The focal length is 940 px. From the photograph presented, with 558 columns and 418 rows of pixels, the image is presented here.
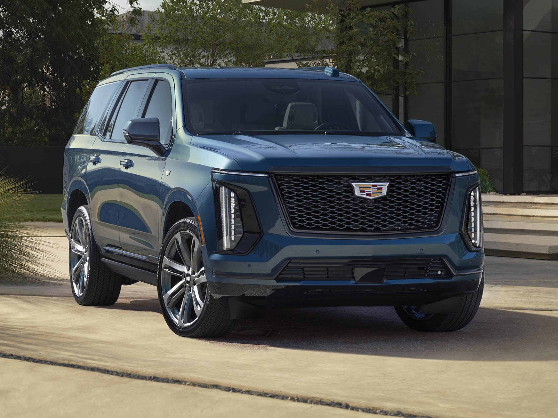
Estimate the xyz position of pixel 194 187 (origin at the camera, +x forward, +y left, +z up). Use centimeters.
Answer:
(646, 58, 15)

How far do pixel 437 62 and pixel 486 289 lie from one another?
57.2 ft

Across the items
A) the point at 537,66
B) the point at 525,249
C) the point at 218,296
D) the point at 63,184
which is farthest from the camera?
the point at 537,66

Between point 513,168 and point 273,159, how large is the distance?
17720 mm

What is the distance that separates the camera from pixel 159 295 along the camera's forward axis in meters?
6.92

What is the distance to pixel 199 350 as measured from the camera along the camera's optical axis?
20.6ft

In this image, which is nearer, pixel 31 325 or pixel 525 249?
pixel 31 325

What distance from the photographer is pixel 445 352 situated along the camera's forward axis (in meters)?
6.27

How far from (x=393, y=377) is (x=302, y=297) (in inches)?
37.4

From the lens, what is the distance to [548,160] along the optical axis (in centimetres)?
2500

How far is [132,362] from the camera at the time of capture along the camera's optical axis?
19.0 ft

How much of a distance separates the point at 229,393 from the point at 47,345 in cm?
191

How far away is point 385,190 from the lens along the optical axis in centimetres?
628

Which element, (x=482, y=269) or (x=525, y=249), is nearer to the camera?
(x=482, y=269)

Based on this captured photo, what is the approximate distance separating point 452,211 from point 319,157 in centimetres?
101

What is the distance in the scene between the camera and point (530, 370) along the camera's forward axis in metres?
5.68

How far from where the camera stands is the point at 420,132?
300 inches

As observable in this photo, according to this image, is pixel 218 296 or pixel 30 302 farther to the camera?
pixel 30 302

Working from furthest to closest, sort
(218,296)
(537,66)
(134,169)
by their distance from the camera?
(537,66), (134,169), (218,296)

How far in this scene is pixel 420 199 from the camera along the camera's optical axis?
21.0ft

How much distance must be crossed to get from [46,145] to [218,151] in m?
47.7

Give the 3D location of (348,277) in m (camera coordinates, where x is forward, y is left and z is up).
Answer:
(6.16, -0.45, -0.45)

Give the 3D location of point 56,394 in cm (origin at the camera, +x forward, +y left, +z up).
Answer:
(496, 118, -98)
